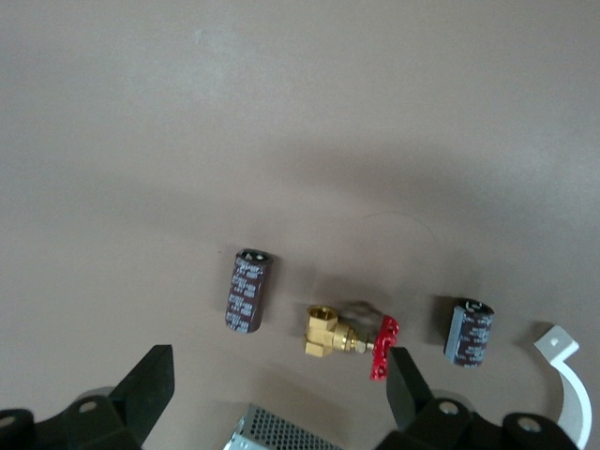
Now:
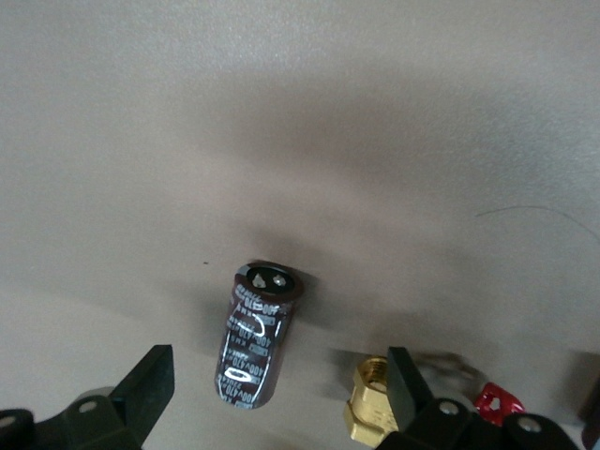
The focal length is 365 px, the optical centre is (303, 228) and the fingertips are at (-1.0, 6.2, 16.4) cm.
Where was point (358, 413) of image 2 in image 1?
[309, 336]
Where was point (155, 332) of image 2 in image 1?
[187, 297]
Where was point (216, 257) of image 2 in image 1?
[224, 248]
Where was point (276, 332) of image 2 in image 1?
[258, 283]
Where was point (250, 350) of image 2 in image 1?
[245, 294]
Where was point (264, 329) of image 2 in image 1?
[252, 281]
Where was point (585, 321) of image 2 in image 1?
[433, 276]
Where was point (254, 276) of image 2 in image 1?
[246, 254]
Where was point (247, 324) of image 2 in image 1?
[242, 279]
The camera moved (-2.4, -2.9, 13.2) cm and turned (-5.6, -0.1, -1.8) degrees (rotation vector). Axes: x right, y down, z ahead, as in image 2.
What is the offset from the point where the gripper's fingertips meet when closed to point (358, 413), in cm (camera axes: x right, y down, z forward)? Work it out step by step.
In image 1: (309, 336)
Lens distortion: small
With the camera's turn undone = (309, 336) rotated by (5.6, 0.1, 1.8) degrees = (307, 298)
Shift in y = 298 - 413 = -115 px
Pixels from centre = 298 - 228 = 70 px
Depth = (focal length * move down - pixels from centre * move ahead) / shift = (365 * (-2.9) - 70 * 13.2) / (-115) = (-1058.5 - 924) / (-115) = -1982.5 / (-115) = 17.2 cm
Right of the camera = (x - centre x) * depth / focal length = (358 - 303) * 17.2 / 365 = 2.6 cm
Down from the camera = (y - centre y) * depth / focal length = (413 - 228) * 17.2 / 365 = 8.7 cm
Offset = (right, down, depth) - fingertips = (2.6, 8.7, 17.2) - (-1.0, 6.2, 16.4) = (3.6, 2.5, 0.8) cm
Would closing now pinch that exact spot? no
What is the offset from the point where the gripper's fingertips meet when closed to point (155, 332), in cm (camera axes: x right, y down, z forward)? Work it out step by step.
In image 1: (187, 297)
Lens distortion: small
With the camera's turn undone = (187, 297) rotated by (5.6, 0.1, 1.8) degrees = (188, 257)
Shift in y = 257 - 332 = -75 px
Pixels from centre = 257 - 228 = 29 px
Depth = (focal length * move down - pixels from centre * move ahead) / shift = (365 * (-2.9) - 29 * 13.2) / (-75) = (-1058.5 - 382.8) / (-75) = -1441.3 / (-75) = 19.2 cm
Right of the camera = (x - centre x) * depth / focal length = (155 - 303) * 19.2 / 365 = -7.8 cm
Down from the camera = (y - centre y) * depth / focal length = (332 - 228) * 19.2 / 365 = 5.5 cm
Offset = (right, down, depth) - fingertips = (-7.8, 5.5, 19.2) - (-1.0, 6.2, 16.4) = (-6.8, -0.7, 2.8) cm
Would closing now pinch that exact spot? no
